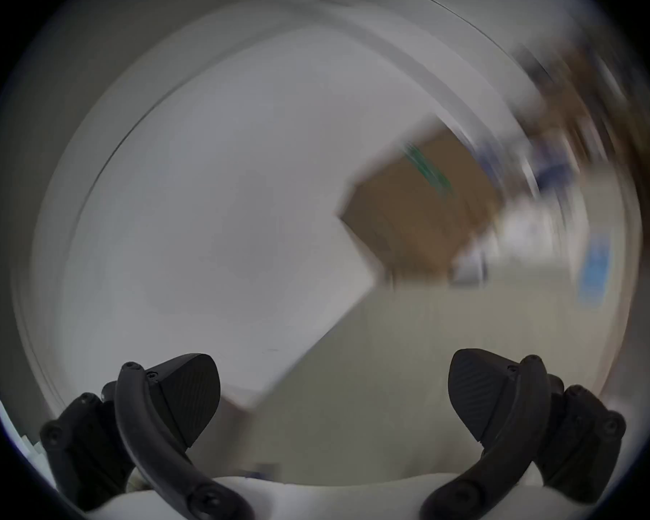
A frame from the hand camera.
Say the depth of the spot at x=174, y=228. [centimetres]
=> Depth: 123.9 cm.
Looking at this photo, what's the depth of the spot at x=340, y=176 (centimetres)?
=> Around 127.7 cm.
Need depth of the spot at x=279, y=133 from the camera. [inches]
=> About 49.9 in.
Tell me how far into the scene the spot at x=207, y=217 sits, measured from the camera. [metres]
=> Somewhere near 1.248 m.
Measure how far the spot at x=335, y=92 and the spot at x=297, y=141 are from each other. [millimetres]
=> The distance is about 592 mm.
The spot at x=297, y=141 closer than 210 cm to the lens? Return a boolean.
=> True
